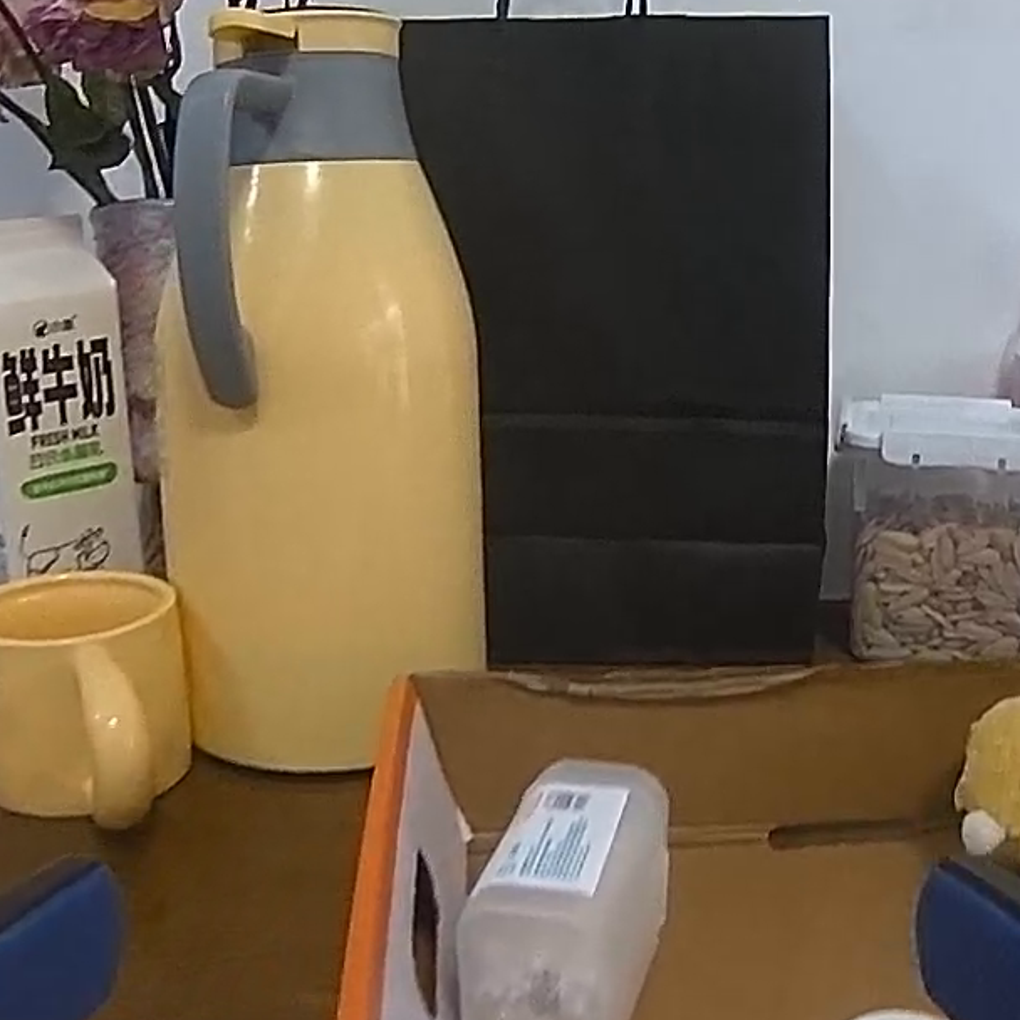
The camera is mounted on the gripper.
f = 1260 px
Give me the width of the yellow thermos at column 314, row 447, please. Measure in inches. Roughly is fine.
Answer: about 5 inches
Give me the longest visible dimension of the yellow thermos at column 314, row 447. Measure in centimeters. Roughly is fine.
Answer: about 31 centimeters
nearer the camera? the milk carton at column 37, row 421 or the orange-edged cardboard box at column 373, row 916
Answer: the orange-edged cardboard box
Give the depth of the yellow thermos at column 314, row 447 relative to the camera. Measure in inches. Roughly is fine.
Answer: about 19 inches
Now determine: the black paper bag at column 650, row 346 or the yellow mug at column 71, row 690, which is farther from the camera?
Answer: the black paper bag
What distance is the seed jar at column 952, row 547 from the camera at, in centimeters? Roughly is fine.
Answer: about 60 centimeters
